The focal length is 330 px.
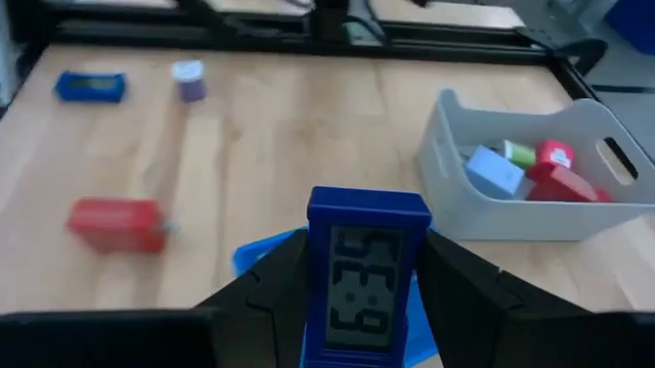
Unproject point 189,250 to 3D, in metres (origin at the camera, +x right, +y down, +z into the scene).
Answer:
(-0.121, 0.057, 0.286)

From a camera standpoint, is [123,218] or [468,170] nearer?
[123,218]

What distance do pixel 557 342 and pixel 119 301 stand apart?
295 millimetres

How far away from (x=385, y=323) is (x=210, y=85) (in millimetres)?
384

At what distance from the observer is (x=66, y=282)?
0.843 feet

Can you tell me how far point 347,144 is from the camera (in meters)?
0.381

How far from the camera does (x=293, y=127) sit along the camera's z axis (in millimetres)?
385

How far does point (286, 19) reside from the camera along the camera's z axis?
477 millimetres

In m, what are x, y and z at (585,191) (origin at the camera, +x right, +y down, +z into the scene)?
(0.253, 0.006, 0.320)

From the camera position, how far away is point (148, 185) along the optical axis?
1.038 feet

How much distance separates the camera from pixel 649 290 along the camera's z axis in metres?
0.322

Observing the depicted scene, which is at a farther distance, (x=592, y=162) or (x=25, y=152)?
(x=592, y=162)

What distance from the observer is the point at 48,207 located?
0.291 meters

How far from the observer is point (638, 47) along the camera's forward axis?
8.049ft

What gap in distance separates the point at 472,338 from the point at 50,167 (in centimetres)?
38.9

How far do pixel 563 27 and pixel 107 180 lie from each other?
324.5 cm

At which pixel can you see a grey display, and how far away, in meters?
(360, 278), 0.098 meters

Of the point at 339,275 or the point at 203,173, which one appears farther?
the point at 203,173
